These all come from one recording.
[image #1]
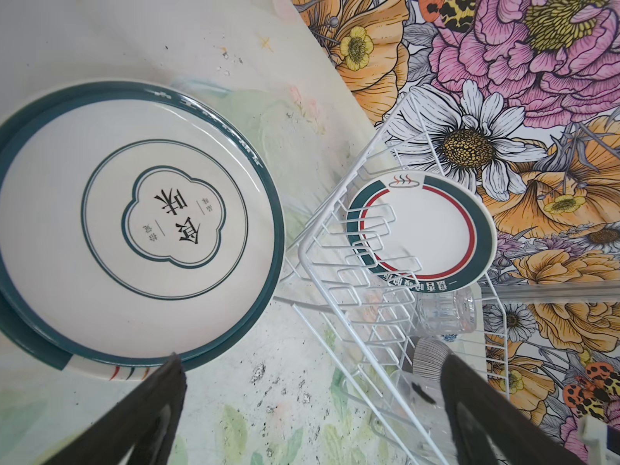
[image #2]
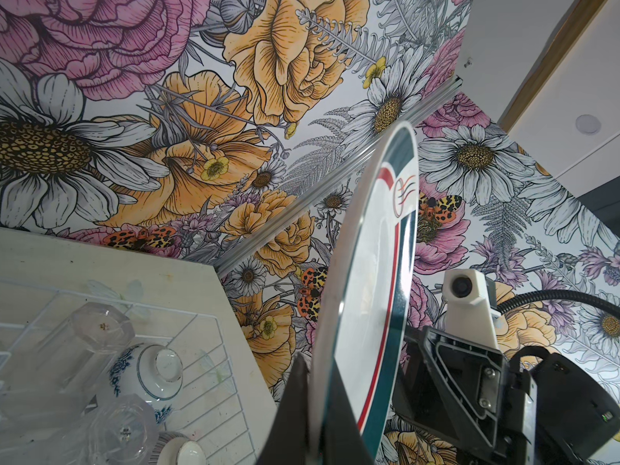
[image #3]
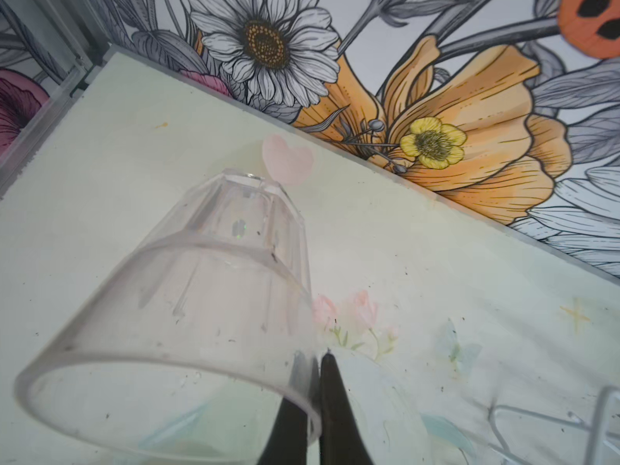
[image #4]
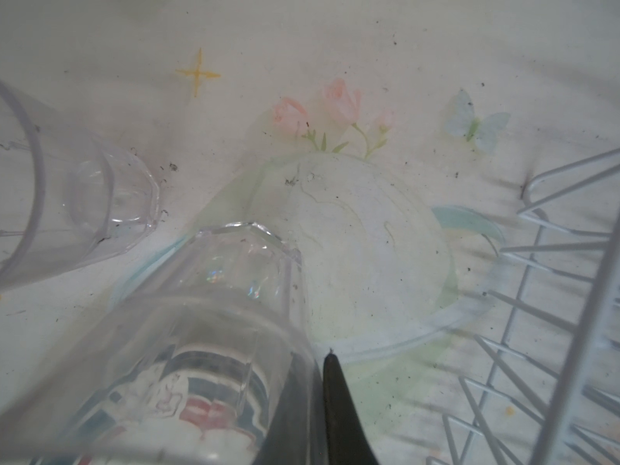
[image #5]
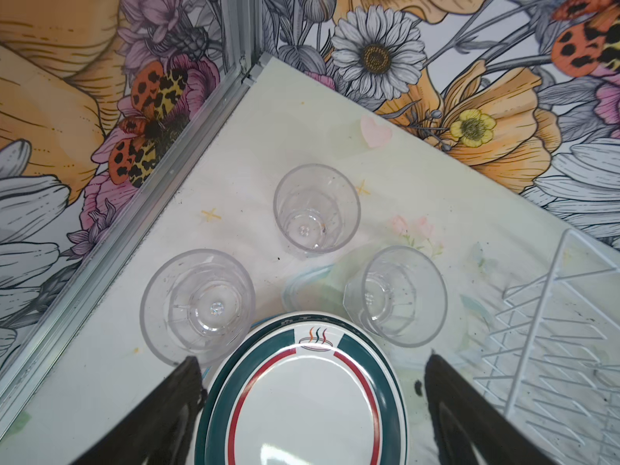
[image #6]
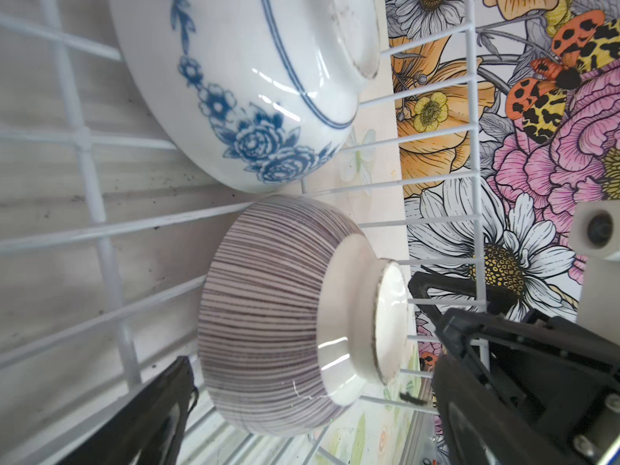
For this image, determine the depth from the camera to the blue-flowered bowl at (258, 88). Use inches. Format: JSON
{"value_in": 3}
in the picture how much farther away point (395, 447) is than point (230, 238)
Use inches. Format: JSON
{"value_in": 10}
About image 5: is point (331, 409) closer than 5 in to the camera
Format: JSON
{"value": false}
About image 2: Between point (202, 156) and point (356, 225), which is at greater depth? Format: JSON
{"value": "point (202, 156)"}
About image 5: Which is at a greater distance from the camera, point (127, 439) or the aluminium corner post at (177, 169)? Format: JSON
{"value": "aluminium corner post at (177, 169)"}
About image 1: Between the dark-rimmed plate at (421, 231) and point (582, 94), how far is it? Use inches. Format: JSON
{"value_in": 14}
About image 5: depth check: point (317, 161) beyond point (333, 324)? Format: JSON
{"value": true}
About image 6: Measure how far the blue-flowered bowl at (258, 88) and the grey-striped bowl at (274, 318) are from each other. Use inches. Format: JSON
{"value_in": 3}
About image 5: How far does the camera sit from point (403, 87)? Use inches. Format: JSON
{"value_in": 14}
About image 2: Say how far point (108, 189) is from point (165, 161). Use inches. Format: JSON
{"value_in": 4}
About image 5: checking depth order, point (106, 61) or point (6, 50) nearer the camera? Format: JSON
{"value": "point (6, 50)"}
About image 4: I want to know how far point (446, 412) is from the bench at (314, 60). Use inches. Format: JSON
{"value_in": 10}
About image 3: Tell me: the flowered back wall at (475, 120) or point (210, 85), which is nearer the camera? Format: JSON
{"value": "flowered back wall at (475, 120)"}
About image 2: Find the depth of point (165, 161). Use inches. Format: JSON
{"value_in": 18}
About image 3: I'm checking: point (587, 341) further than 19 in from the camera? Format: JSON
{"value": false}
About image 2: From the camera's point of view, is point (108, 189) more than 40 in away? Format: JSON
{"value": false}
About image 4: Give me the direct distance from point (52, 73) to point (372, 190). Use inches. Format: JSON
{"value_in": 9}
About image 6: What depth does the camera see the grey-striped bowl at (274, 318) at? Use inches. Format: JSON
{"value_in": 4}
